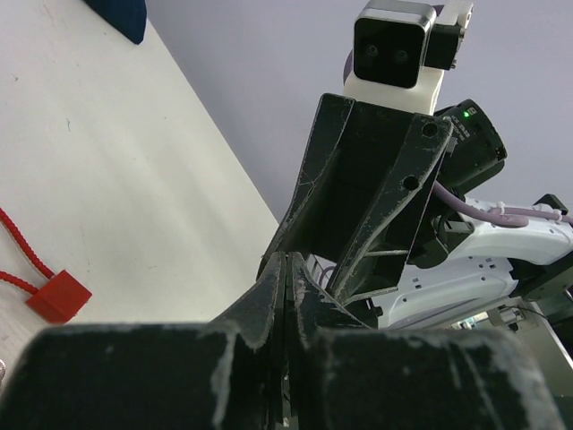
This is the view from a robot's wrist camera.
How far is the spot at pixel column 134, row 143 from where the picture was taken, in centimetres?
45.7 centimetres
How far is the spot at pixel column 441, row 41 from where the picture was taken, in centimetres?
18.9 centimetres
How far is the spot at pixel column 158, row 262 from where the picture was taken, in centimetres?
39.2 centimetres
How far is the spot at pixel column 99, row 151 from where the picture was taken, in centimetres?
39.4 centimetres
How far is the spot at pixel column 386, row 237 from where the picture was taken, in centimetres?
20.4 centimetres
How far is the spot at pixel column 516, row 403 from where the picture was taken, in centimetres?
3.0 centimetres
